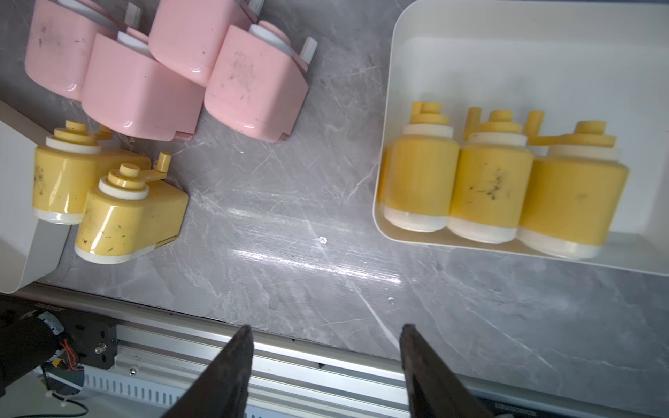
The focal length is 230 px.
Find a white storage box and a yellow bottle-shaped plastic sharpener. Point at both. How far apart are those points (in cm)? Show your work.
White storage box: at (572, 60), depth ~ 20.9 cm
Yellow bottle-shaped plastic sharpener: at (136, 208), depth ~ 21.1 cm
Offset in the image plane ~ 41.1 cm
Depth offset = 21.1 - 20.9 = 0.2 cm
Total distance = sqrt(offset in the image plane**2 + depth offset**2) = sqrt(41.1**2 + 0.2**2) = 41.1 cm
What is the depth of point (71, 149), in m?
0.205
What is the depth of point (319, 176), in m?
0.256
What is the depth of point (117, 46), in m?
0.182
